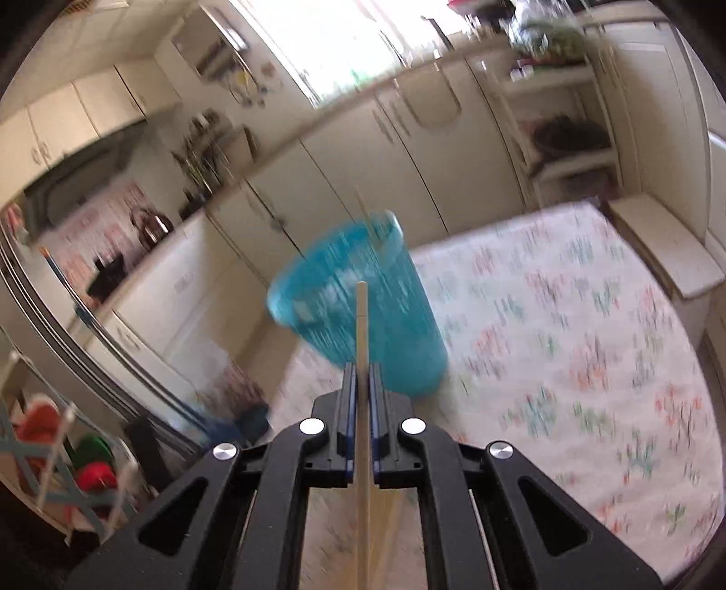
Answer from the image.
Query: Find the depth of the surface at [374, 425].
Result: I'd estimate 8.2cm.
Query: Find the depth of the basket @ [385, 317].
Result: I'd estimate 21.7cm.
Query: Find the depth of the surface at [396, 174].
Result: I'd estimate 104.8cm.
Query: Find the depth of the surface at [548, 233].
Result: I'd estimate 33.1cm.
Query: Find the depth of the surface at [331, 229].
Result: I'd estimate 131.1cm.
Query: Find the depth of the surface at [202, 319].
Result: I'd estimate 124.8cm.
